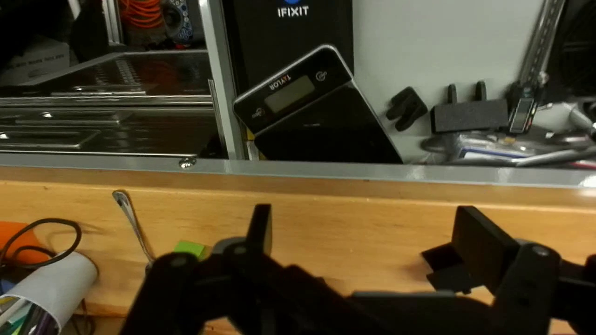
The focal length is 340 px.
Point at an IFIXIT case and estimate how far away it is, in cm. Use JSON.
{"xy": [288, 36], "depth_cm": 38.4}
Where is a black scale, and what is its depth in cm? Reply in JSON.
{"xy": [321, 111], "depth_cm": 41.3}
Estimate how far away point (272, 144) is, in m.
0.445
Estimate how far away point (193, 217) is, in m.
0.387
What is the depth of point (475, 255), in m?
0.142
